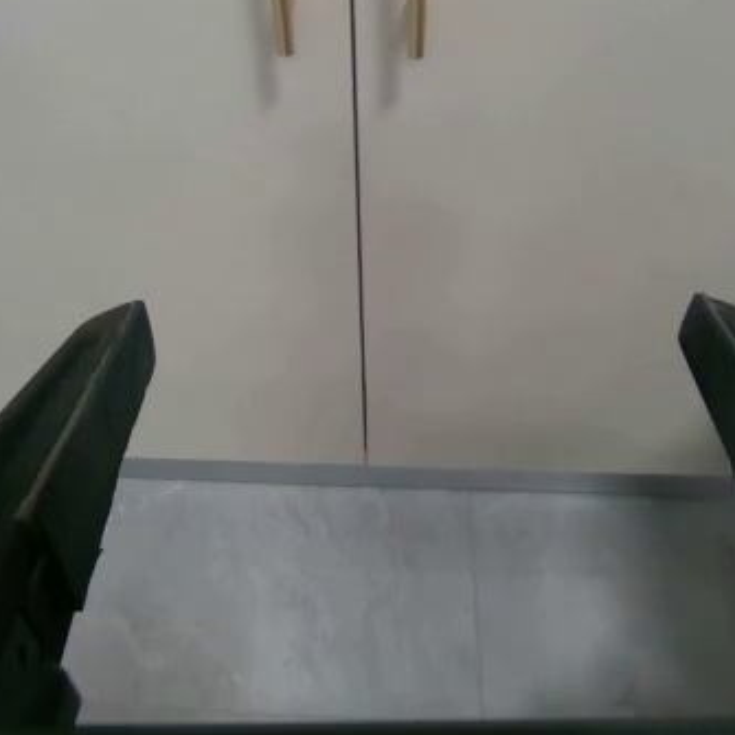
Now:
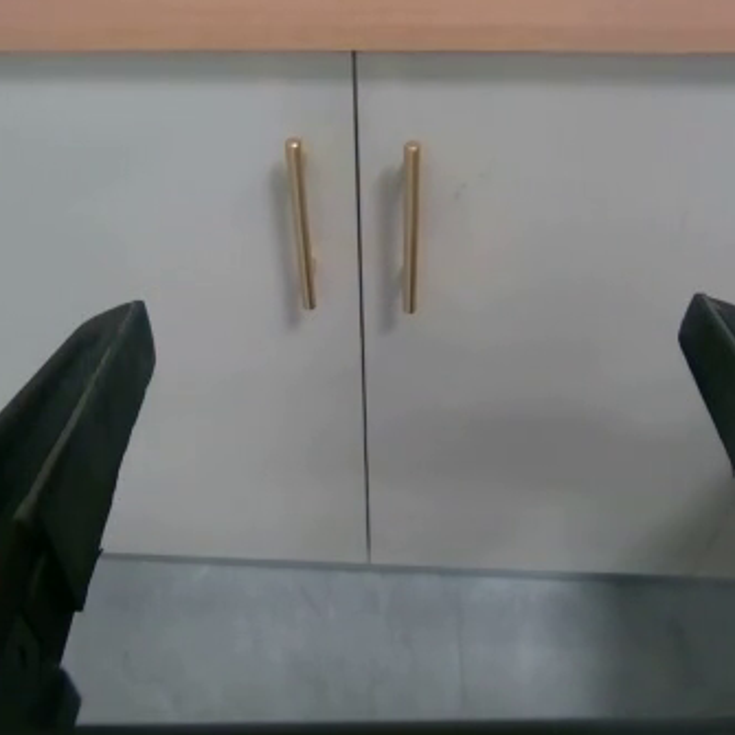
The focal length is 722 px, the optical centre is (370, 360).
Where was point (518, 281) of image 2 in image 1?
[558, 21]
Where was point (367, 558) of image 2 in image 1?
[364, 460]
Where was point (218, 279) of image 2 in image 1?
[169, 24]
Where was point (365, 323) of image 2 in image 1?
[359, 94]
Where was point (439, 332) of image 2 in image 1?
[454, 108]
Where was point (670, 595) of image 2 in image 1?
[716, 512]
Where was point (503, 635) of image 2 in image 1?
[523, 555]
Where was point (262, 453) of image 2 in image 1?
[235, 303]
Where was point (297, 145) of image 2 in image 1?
out of view
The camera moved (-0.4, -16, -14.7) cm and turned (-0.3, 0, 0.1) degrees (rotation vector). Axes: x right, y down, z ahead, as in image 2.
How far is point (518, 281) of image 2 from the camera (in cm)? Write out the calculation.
In image 1: (558, 21)
Lens distortion: small
Without the rotation = (558, 21) rotated by (0.3, 0, -0.1) degrees = (558, 16)
Disparity in y = 16 - 281 = -265 px
Pixels from centre = 16 - 360 = -344 px
Depth = (focal length × move down - pixels from centre × move ahead) / disparity = (722 × (-16) - (-344) × (-14.7)) / (-265) = (-11552 - 5056.8) / (-265) = -16608.8 / (-265) = 62.7 cm
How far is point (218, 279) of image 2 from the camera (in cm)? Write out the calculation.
In image 1: (169, 24)
Lens distortion: small
Without the rotation = (169, 24) rotated by (0.3, 0, -0.1) degrees = (168, 20)
Disparity in y = 20 - 279 = -259 px
Pixels from centre = 20 - 360 = -340 px
Depth = (focal length × move down - pixels from centre × move ahead) / disparity = (722 × (-16) - (-340) × (-14.7)) / (-259) = (-11552 - 4998) / (-259) = -16550 / (-259) = 63.9 cm
